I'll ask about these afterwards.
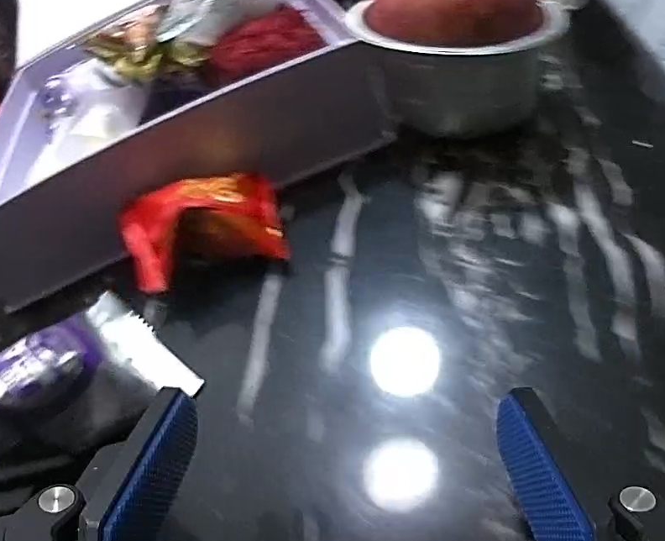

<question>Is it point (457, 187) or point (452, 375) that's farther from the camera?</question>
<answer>point (457, 187)</answer>
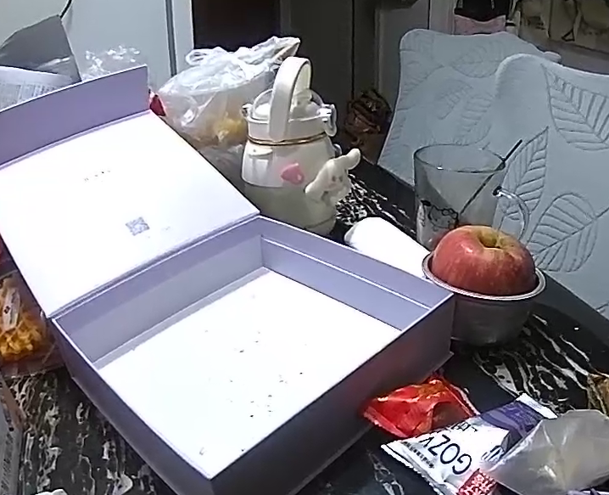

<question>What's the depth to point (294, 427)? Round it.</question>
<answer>0.27 m</answer>
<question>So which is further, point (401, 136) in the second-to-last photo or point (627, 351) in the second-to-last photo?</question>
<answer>point (401, 136) in the second-to-last photo</answer>
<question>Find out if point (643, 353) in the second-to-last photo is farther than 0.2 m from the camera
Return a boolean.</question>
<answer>false</answer>
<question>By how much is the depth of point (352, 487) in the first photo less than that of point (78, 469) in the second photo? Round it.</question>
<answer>0.16 m</answer>
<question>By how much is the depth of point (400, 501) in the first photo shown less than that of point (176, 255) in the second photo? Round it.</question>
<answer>0.30 m</answer>
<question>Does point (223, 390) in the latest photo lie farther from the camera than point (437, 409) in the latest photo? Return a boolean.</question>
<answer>true</answer>
